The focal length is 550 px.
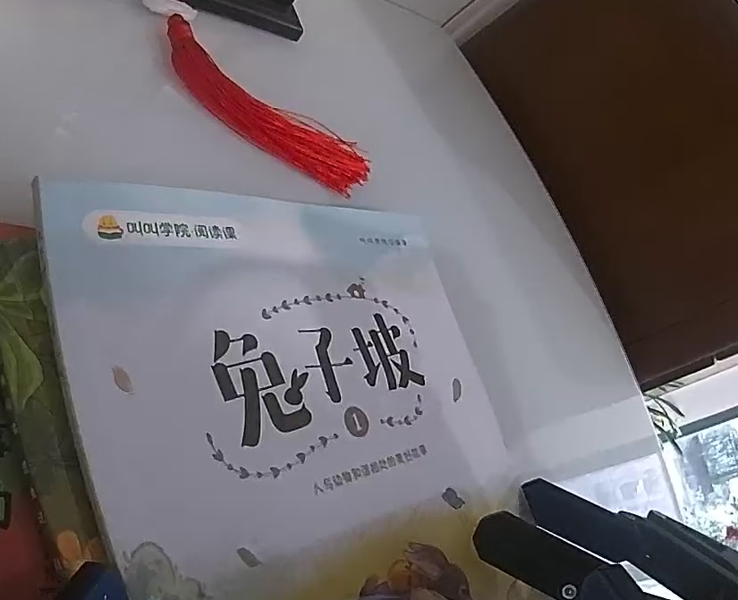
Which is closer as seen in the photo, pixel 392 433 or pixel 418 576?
pixel 418 576

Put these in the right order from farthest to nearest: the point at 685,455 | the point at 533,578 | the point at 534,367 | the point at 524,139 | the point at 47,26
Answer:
1. the point at 685,455
2. the point at 524,139
3. the point at 534,367
4. the point at 47,26
5. the point at 533,578

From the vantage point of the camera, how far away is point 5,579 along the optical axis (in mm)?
88

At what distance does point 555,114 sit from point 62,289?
43.2 cm

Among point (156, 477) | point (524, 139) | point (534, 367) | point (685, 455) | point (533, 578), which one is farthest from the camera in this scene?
point (685, 455)

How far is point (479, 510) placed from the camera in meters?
0.19

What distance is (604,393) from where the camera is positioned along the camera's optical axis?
0.34 metres

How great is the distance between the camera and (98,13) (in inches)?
7.74

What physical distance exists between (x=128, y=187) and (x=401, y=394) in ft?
0.38

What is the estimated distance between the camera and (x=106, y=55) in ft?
0.62

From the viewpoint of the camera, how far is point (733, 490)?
146.0 centimetres

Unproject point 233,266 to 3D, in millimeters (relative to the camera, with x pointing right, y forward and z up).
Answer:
(-42, 169, 11)

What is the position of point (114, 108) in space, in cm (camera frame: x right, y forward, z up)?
(-9.1, 17.9, 7.4)

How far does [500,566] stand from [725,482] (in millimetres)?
1814

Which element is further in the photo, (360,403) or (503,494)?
(503,494)

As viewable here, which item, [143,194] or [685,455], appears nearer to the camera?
[143,194]

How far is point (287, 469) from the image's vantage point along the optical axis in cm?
14.7

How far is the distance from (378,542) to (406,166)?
0.20m

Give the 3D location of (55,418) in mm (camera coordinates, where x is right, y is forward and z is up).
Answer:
(-73, 111, -25)

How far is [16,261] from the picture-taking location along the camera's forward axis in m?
0.12

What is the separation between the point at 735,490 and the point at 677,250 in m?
1.59

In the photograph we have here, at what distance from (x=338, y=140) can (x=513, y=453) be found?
168mm

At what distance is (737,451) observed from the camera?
1.45m
